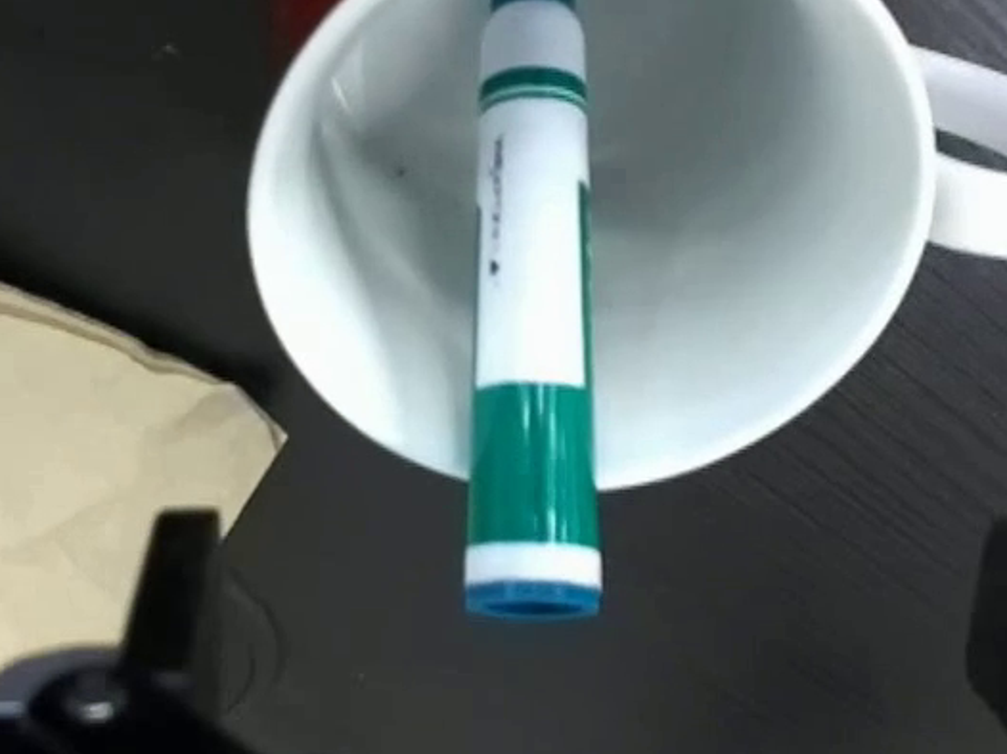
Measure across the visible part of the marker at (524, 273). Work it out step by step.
Actual span ≈ 1.6 cm
Endpoints: (479, 273), (592, 273)
Span in the image = 592 - 479 = 113 px
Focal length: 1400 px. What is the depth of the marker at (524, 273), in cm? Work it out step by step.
Distance from the camera = focal length × actual span / span in the image = 1400 × 1.6 / 113 = 19.8 cm
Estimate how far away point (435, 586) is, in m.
0.358
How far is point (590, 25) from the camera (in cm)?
26.6
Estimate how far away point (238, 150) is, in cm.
28.8
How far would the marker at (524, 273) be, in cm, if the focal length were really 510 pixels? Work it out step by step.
Distance from the camera = focal length × actual span / span in the image = 510 × 1.6 / 113 = 7.2 cm
